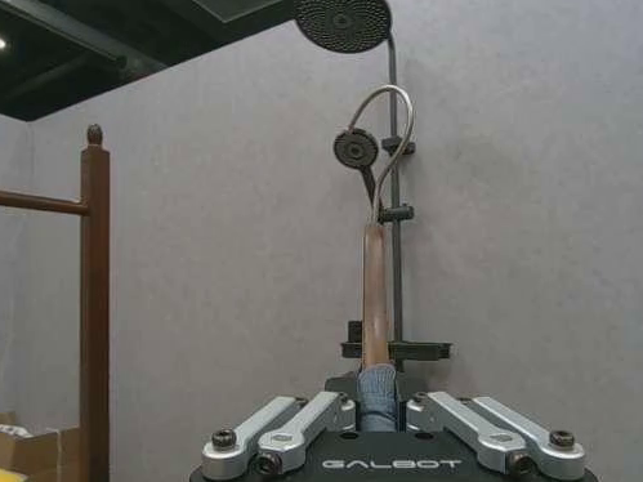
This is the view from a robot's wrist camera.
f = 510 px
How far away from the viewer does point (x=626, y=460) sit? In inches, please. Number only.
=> 41.2
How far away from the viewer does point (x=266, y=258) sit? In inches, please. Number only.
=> 65.7
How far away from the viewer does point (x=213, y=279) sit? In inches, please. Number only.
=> 70.5
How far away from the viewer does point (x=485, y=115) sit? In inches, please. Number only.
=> 51.8
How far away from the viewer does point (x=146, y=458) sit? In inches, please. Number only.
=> 74.1
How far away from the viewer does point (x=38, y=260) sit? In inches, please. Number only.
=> 88.4
